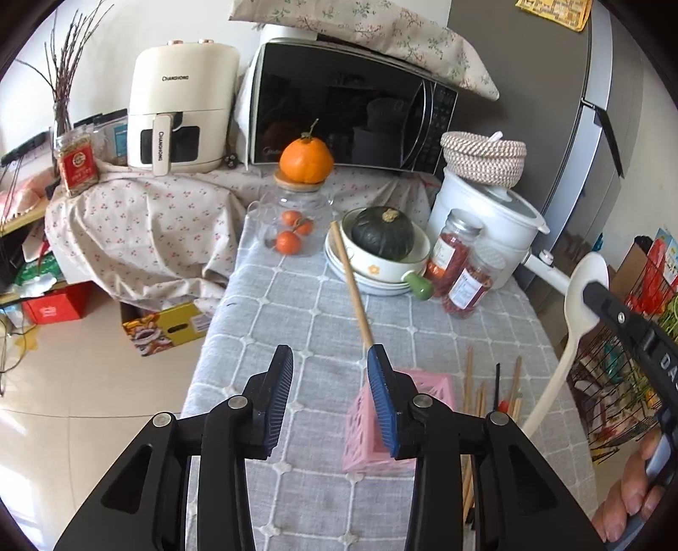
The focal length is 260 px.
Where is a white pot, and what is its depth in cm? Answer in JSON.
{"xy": [512, 221], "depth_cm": 34.8}
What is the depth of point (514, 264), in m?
0.425
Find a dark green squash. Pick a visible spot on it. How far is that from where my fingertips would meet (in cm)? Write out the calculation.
Where the fingertips would meet: pixel (331, 353), depth ≈ 13.1 cm
Dark green squash: pixel (382, 230), depth ≈ 36.9 cm
Ahead = object depth − fingertip depth = 36.9 − 13.1 = 23.8 cm
Right of the fingertips ≈ 7.4 cm
Down from the fingertips ≈ -11.6 cm
Straight-line distance = √(ahead² + right² + down²) = √(23.8² + 7.4² + (-11.6)²) = 27.5 cm
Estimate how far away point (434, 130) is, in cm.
50.6
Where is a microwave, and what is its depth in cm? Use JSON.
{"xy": [382, 112], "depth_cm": 45.4}
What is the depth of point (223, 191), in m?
0.454
